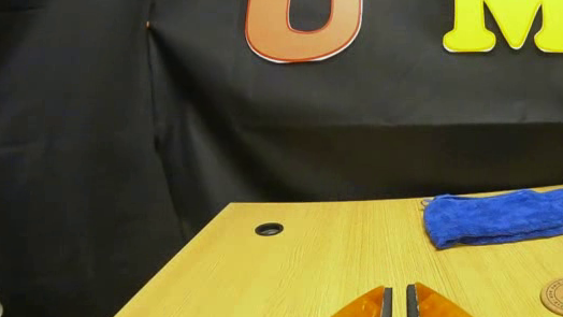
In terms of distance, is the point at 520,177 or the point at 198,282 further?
the point at 520,177

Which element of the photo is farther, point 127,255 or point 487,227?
point 127,255

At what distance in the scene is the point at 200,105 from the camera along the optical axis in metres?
0.805

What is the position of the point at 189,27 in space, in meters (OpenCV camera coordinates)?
(-0.244, -0.342, 0.760)

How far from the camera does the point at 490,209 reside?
50.2cm

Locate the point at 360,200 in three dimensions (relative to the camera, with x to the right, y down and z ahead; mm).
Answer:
(171, 105, 736)

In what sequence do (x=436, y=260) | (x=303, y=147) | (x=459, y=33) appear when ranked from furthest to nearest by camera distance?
1. (x=303, y=147)
2. (x=459, y=33)
3. (x=436, y=260)

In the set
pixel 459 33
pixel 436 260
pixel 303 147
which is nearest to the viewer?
pixel 436 260

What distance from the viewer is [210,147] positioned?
82.5 cm

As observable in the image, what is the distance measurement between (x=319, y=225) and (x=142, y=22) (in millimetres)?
693

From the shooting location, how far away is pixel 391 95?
64.7 centimetres

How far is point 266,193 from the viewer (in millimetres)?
808

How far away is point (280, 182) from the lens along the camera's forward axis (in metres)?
0.778

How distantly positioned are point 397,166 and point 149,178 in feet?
1.940

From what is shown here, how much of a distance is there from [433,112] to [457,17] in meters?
0.231

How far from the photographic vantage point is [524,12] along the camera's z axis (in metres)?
0.503

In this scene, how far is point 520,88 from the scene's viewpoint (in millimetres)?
547

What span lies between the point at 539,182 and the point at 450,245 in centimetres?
33.4

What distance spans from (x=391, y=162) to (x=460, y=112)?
0.611 feet

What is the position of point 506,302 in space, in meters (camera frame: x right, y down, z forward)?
(0.247, 0.202, 0.307)

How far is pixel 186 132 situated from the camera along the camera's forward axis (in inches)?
33.04

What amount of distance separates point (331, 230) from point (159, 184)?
470 millimetres
